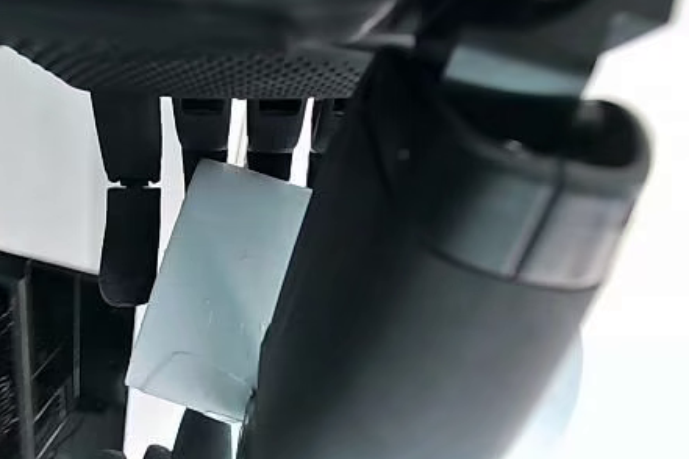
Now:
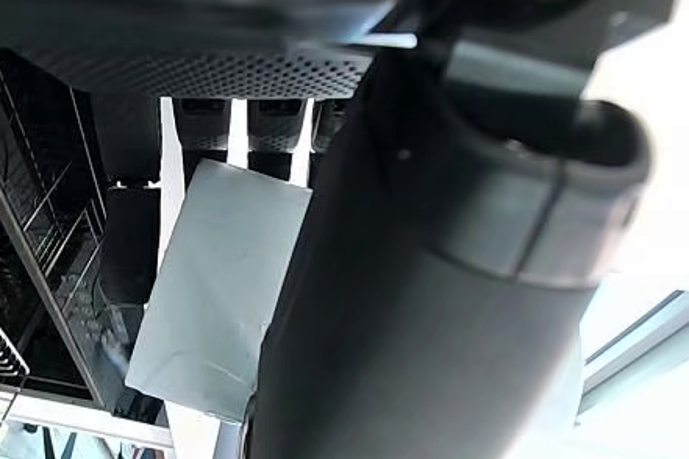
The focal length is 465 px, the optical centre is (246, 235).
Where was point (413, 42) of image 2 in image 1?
on the gripper
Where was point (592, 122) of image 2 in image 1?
on the gripper
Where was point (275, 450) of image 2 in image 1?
on the gripper
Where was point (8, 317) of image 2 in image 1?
out of view
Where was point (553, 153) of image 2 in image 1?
on the gripper
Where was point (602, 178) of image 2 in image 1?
on the gripper
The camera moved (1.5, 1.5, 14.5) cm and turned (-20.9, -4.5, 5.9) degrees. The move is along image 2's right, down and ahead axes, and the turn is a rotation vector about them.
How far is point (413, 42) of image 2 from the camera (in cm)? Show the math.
Match in image 1: it moves with the camera, so can't triangulate
Depth ≈ 4.8 cm
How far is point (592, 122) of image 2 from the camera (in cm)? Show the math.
Match in image 1: it moves with the camera, so can't triangulate
Depth ≈ 4.4 cm
